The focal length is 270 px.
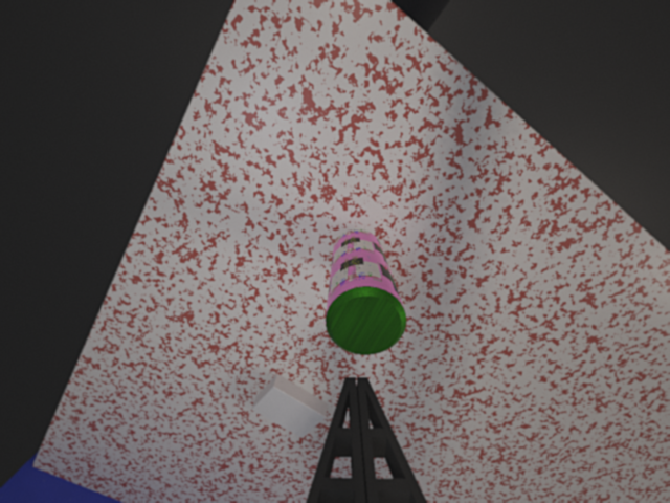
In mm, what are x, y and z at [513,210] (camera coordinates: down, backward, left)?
(-42, -278, -182)

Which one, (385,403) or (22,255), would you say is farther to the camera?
(22,255)

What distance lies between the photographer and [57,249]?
1.235 meters

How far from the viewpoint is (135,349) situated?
36.0cm

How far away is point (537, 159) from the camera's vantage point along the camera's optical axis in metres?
0.260

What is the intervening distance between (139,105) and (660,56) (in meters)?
1.807

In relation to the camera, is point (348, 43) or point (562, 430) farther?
point (562, 430)

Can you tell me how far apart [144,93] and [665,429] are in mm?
1544

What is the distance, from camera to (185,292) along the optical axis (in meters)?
0.326

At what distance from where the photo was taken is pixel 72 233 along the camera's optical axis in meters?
1.203

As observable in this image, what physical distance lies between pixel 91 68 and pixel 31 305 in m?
1.175

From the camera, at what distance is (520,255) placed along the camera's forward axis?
0.295m

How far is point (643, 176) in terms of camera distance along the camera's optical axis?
3.413ft

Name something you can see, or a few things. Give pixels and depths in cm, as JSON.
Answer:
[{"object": "can", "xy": [362, 297], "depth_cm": 16.7}, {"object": "box", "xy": [290, 406], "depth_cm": 35.6}]

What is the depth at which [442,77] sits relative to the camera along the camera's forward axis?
9.40 inches

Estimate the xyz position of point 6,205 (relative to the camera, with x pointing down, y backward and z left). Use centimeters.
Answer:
(-19.5, -116.9, 140.5)

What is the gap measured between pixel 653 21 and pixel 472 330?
1.308 metres
